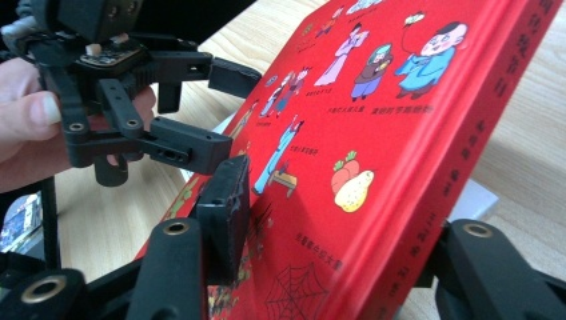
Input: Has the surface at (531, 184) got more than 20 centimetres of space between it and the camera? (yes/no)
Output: no
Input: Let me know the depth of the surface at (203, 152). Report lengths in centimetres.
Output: Roughly 14.2 centimetres from the viewpoint.
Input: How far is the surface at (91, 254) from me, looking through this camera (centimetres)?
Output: Somewhere near 23.6 centimetres.
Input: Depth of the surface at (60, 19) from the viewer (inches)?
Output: That's 5.9 inches.
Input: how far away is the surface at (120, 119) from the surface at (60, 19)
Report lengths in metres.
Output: Best guess: 0.067 metres.
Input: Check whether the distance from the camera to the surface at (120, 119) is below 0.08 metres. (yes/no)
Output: no
